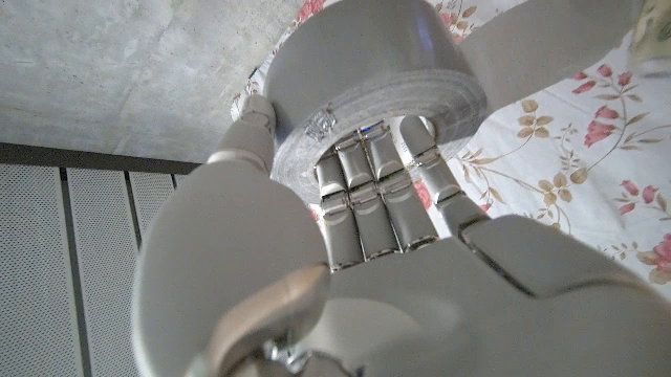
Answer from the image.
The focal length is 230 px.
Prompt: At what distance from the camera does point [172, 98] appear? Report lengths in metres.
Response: 0.928m

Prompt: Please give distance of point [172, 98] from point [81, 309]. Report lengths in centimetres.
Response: 76.3cm

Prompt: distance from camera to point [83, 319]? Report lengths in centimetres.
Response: 79.5cm

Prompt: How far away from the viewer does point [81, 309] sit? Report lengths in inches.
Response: 31.5in

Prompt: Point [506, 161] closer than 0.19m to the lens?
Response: no

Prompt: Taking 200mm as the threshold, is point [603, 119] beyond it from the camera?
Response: yes

